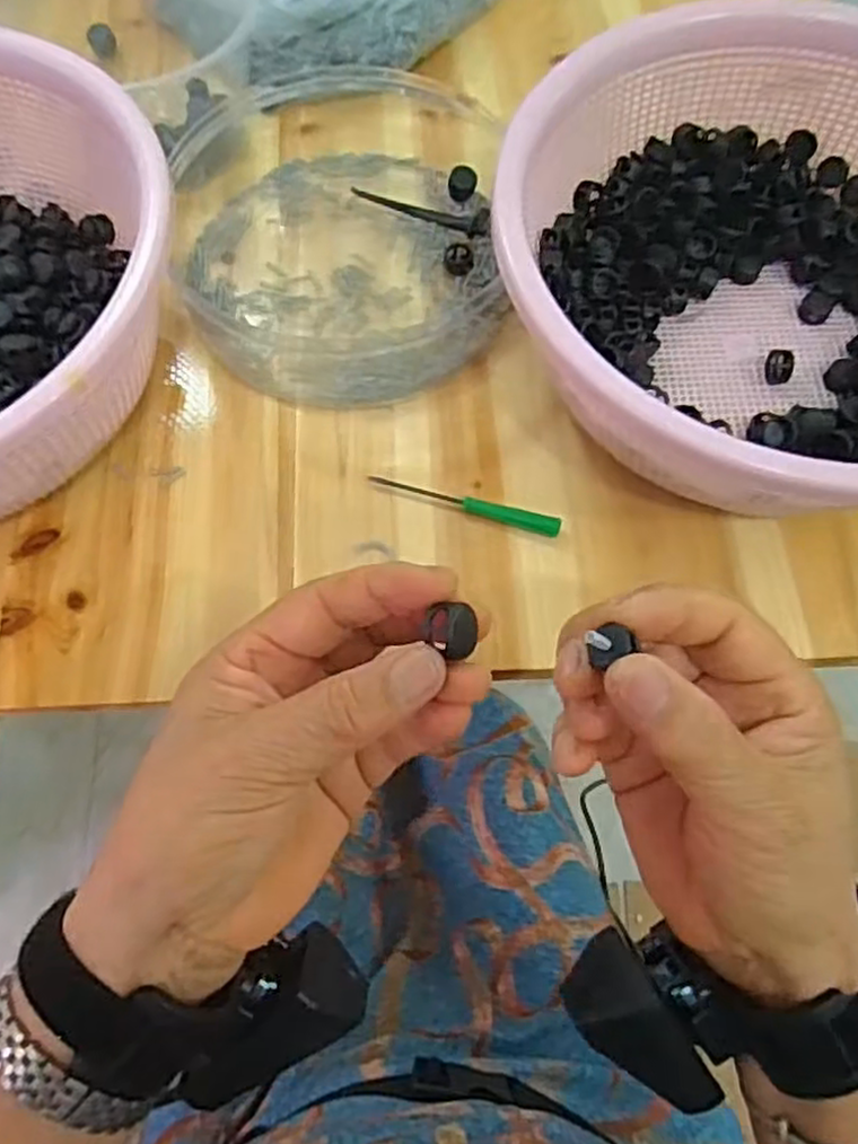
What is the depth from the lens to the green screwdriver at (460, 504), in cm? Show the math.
Edges: (371, 483), (561, 528)
Real size parallel to the image plane ≈ 9.8 cm
Size in pixels = √((561 - 371)² + (528 - 483)²) = 195 px
Focal length ≈ 790 px
Distance from the camera = focal length × real size / size in pixels = 790 × 9.8 / 195 = 39.7 cm
